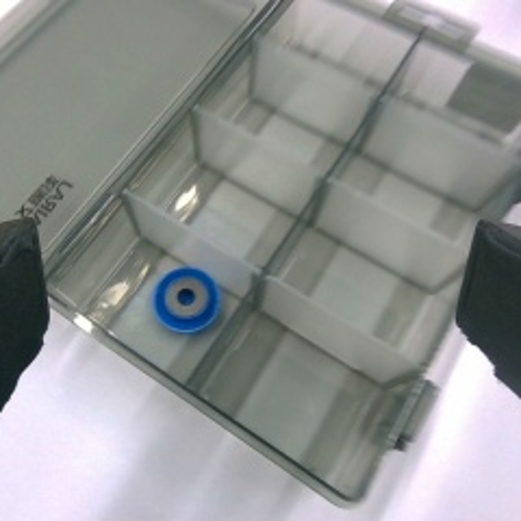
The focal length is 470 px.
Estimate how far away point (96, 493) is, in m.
0.181
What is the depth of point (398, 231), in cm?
18.7
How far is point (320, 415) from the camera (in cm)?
19.0
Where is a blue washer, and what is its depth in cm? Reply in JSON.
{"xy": [185, 298], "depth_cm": 20.6}
